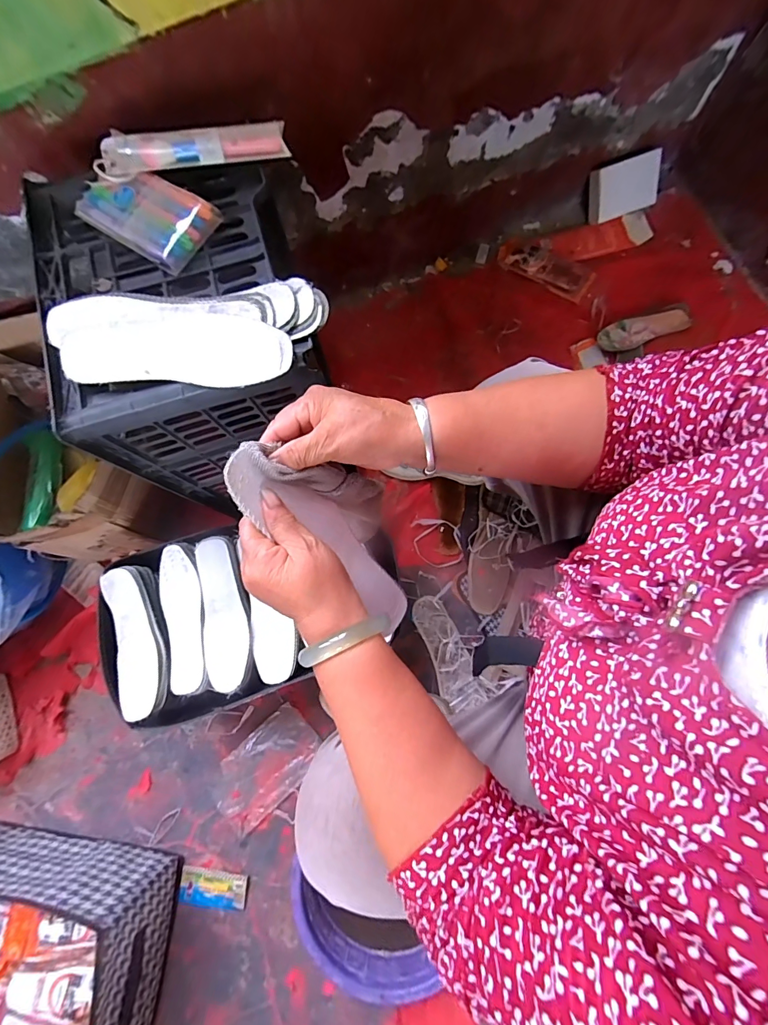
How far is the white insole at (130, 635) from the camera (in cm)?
62.9
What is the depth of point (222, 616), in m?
0.61
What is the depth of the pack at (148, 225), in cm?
43.9
